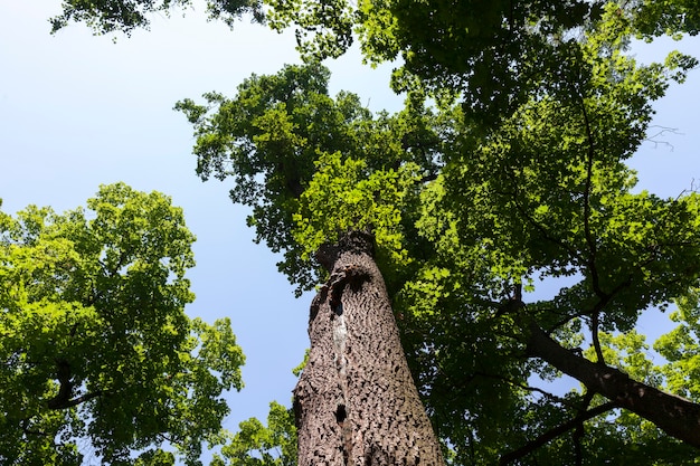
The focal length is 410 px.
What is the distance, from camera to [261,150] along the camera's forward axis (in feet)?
42.8

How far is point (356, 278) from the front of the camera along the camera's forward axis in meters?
6.01

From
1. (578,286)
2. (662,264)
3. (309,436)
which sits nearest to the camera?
(309,436)

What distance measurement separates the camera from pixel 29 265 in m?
9.33

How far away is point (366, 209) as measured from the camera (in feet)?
25.3

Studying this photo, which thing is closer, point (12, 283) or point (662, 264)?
point (662, 264)

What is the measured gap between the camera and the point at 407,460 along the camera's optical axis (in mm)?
3092

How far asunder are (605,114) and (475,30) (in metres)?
4.24

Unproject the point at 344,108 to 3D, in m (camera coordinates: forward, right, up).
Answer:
(16.41, -0.20, 4.96)

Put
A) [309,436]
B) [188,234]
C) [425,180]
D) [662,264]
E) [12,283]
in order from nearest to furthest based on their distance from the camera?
[309,436] < [662,264] < [12,283] < [188,234] < [425,180]

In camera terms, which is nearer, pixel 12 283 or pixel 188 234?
pixel 12 283

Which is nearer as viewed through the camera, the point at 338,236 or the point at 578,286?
the point at 338,236

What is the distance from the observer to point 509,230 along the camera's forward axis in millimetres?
8000

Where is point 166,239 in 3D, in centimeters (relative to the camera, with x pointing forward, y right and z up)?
(1220, -546, -20)

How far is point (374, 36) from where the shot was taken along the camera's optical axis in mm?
8211

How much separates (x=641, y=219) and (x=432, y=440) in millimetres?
6611

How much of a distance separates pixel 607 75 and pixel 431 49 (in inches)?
203

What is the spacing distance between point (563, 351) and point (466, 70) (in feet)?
18.6

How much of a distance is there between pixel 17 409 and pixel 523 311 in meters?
10.4

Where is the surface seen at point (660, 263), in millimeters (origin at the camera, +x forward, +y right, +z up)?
(7234, 5465, -532)

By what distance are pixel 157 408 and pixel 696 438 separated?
1119 centimetres

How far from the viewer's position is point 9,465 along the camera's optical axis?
818cm

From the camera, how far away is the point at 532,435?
7961mm
